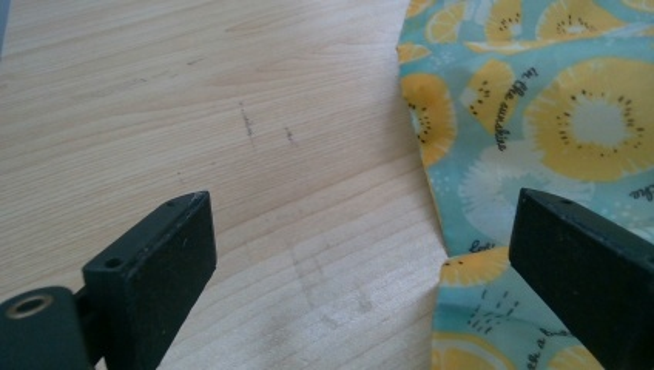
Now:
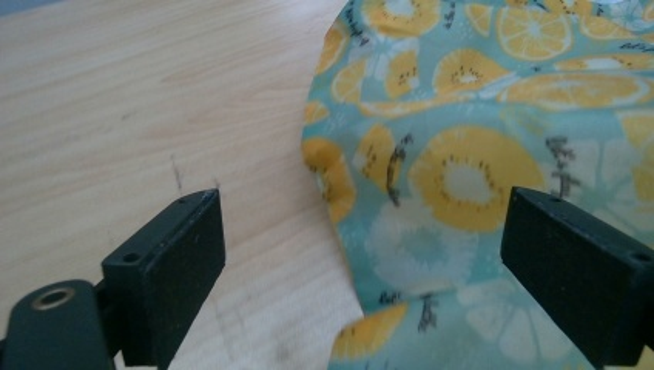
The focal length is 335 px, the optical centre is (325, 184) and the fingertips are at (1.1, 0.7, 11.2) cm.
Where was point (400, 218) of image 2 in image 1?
[503, 163]
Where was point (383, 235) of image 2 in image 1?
[480, 180]
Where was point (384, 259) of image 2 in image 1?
[480, 206]
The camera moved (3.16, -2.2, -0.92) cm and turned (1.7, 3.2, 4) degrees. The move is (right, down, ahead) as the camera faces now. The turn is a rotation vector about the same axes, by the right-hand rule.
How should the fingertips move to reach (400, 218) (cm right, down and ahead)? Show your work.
In image 1: (503, 163)
Lens distortion: small
Without the rotation = (503, 163) rotated by (-1.7, -3.2, -4) degrees = (478, 162)
Parallax in x = 478 - 400 = 78 px
Pixels from centre = 478 - 325 = 153 px
Depth = (focal length · move right - pixels from centre · move ahead) / parallax = (335 · 3.16 - 153 · (-0.92)) / 78 = (1058.6 - (-140.76)) / 78 = 1199.36 / 78 = 15.4 cm
Right of the camera = (x - centre x) · depth / focal length = (400 - 325) · 15.4 / 335 = 3.4 cm
Down from the camera = (y - centre y) · depth / focal length = (218 - 184) · 15.4 / 335 = 1.6 cm
From the fingertips = (right, down, depth) - fingertips = (3.4, 1.6, 15.4) - (1.1, 0.7, 11.2) = (2.3, 0.9, 4.2) cm
Would the fingertips close on that exact spot? no
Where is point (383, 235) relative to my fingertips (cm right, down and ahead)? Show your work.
In image 1: (480, 180)
Lens distortion: small
Without the rotation = (480, 180) rotated by (-1.7, -3.2, -4) degrees = (458, 180)
Parallax in x = 458 - 383 = 75 px
Pixels from centre = 458 - 325 = 133 px
Depth = (focal length · move right - pixels from centre · move ahead) / parallax = (335 · 3.16 - 133 · (-0.92)) / 75 = (1058.6 - (-122.36)) / 75 = 1180.96 / 75 = 15.7 cm
Right of the camera = (x - centre x) · depth / focal length = (383 - 325) · 15.7 / 335 = 2.7 cm
Down from the camera = (y - centre y) · depth / focal length = (235 - 184) · 15.7 / 335 = 2.4 cm
From the fingertips = (right, down, depth) - fingertips = (2.7, 2.4, 15.7) - (1.1, 0.7, 11.2) = (1.6, 1.7, 4.5) cm
Would the fingertips close on that exact spot? no
